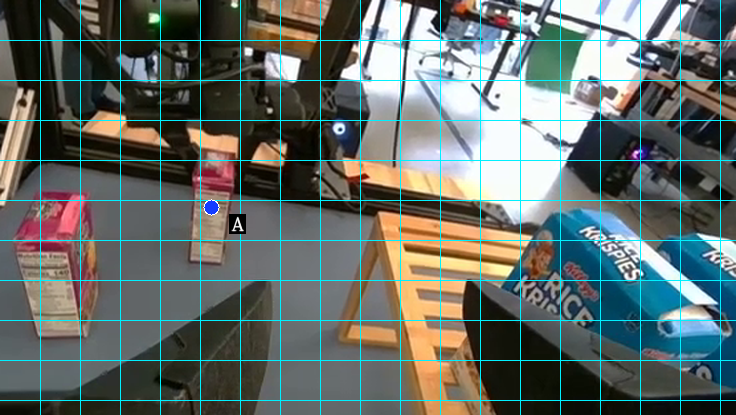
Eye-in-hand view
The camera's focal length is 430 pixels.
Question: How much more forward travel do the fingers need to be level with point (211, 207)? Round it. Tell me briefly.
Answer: 0.36 metres in the pointing direction.

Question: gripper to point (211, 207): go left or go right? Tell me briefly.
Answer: Left.

